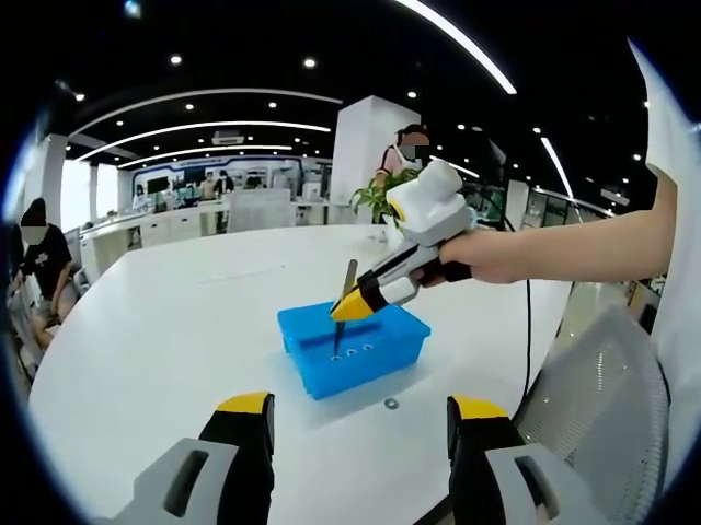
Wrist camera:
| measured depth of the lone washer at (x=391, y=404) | 235 mm. |
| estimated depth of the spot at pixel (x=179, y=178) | 3371 mm. |
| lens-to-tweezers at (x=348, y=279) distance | 257 mm. |
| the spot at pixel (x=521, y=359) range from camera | 310 mm. |
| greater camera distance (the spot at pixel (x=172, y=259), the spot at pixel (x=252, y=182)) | The spot at pixel (x=252, y=182). |
